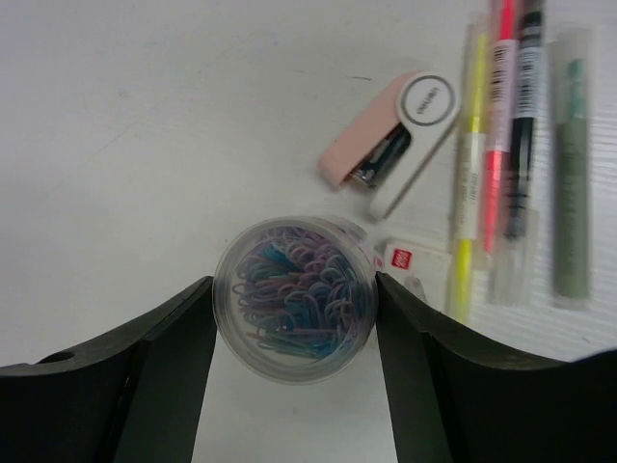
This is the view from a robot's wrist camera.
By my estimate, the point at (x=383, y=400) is 7.7 in from the camera.
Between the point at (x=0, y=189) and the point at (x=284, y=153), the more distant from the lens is the point at (x=0, y=189).
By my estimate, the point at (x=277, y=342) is 5.4 in from the camera.
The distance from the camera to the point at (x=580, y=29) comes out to 6.4 in.
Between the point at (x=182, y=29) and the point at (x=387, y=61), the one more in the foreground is the point at (x=387, y=61).
